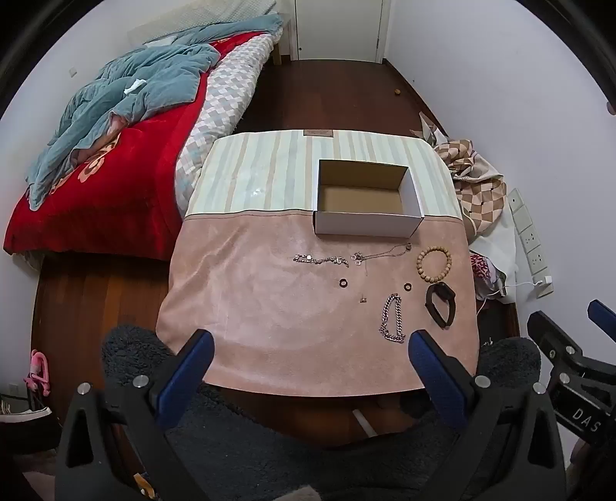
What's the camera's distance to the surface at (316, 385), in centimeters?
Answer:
Estimated at 31.9 centimeters.
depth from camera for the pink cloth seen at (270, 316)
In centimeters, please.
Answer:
36.2 centimeters.
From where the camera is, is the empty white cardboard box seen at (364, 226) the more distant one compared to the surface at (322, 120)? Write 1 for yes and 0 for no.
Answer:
0
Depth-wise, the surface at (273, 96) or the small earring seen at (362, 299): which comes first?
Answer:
The small earring seen at (362, 299), by the look of it.
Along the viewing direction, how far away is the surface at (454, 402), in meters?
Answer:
Looks like 0.063 meters.
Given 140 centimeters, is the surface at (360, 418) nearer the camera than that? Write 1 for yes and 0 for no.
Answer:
1
